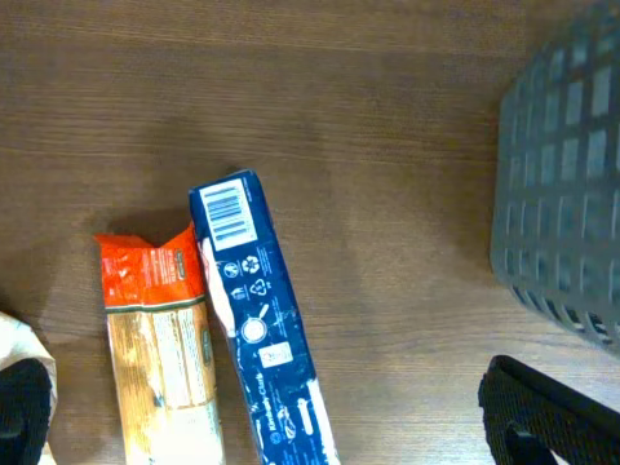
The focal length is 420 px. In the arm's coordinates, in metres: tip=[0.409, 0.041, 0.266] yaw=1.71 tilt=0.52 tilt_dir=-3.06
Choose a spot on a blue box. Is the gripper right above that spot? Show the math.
Blue box: pixel (247, 277)
Going straight down, the gripper lands at: (268, 300)
Offset right in the image: about -0.015 m
Offset up in the image: about 0.016 m
Image right, in the arm's axes = (cos(yaw), sin(yaw)) = (cos(1.71), sin(1.71)) = (-0.139, 0.990)
Image up, in the arm's axes = (-sin(yaw), cos(yaw)) = (-0.990, -0.139)
Move = offset right * image right + offset up * image up = -0.015 * (-0.139, 0.990) + 0.016 * (-0.990, -0.139) = (-0.014, -0.017) m
Goal = tip + move = (0.409, 0.041) + (-0.014, -0.017) = (0.395, 0.024) m
Length of the move = sqrt((-0.014)^2 + (-0.017)^2) = 0.022 m
Lined up (within 0.02 m)? 0.022 >= 0.02, so no
